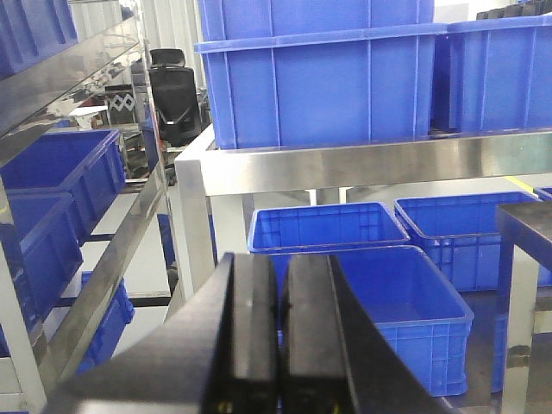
Estimate the camera's range to point [153, 180]. (in cm) A rough figure will do. Answer in a sentence. Answer: It's about 121 cm away.
depth of point [330, 378]
(in cm) A rough figure will do. Answer in a sentence. Answer: The depth is 7 cm.
In this picture, how far from the camera is point [147, 129] (cm)? A rough figure will do. Tell me briefly. Answer: Looks like 124 cm.
Please estimate how far point [330, 378] lies from point [442, 249]. (in cm) A rough figure will do. Tell me briefly. Answer: Somewhere around 111 cm.
Is point [442, 249] nearer to the point the photo was taken from than point [25, 254]? Answer: No
How far is point [383, 300] from where the picture was taken (cm)? A rough figure will do. Tell me briefly. Answer: Maybe 105 cm.
quick q: point [426, 251] under 50 cm from the cam? Answer: No
